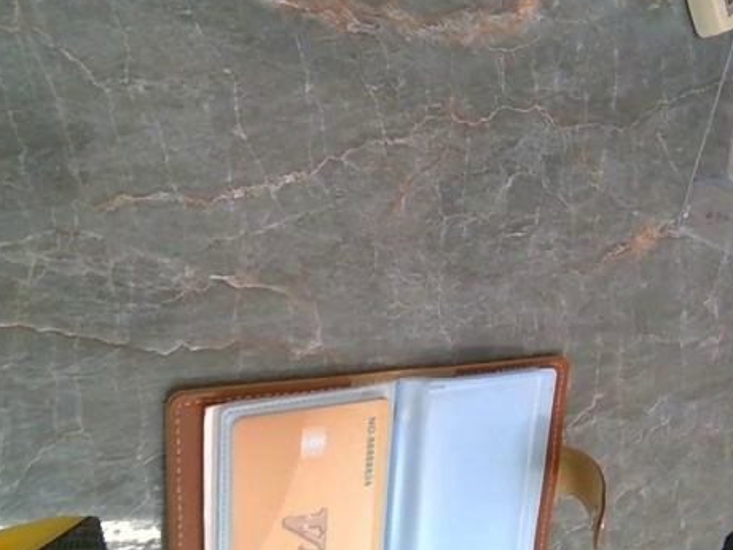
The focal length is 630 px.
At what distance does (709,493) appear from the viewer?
12.98 inches

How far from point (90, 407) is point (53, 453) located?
0.015 metres

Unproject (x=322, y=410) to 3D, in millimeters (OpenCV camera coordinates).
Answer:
(-14, 43, 198)

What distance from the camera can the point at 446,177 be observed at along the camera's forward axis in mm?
217

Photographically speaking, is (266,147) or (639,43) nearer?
(266,147)

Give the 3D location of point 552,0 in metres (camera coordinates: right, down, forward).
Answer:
(0.066, -0.097, 0.224)

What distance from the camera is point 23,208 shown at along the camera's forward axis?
161mm

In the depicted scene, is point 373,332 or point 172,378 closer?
point 172,378

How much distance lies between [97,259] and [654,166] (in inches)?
8.63

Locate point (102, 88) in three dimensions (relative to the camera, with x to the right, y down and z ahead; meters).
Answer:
(-0.066, -0.047, 0.165)

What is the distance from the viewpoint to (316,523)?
20.3 cm

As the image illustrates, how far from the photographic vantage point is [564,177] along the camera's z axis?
9.49 inches

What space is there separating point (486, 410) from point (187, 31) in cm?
15.6

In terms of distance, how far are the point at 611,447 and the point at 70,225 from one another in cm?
24.2

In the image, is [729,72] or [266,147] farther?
[729,72]

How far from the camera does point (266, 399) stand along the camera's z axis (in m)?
0.191

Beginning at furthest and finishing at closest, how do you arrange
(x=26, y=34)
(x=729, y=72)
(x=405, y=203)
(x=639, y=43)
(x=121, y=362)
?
(x=729, y=72) → (x=639, y=43) → (x=405, y=203) → (x=121, y=362) → (x=26, y=34)

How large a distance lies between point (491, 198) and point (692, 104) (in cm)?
11.5

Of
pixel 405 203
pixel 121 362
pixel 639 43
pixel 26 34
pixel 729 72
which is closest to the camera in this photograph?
pixel 26 34

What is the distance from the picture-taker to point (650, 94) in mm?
255

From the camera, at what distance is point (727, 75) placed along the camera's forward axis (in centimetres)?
27.5

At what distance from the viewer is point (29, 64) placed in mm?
157

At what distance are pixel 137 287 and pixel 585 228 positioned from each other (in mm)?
170
